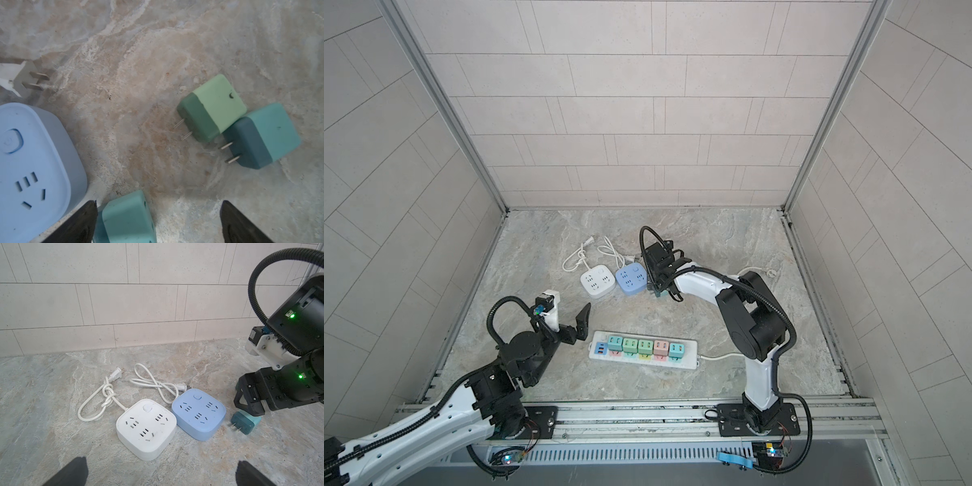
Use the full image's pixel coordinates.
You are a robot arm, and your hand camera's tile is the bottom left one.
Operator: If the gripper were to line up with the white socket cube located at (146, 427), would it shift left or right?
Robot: left
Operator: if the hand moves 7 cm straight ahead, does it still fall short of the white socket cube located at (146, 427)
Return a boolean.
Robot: true
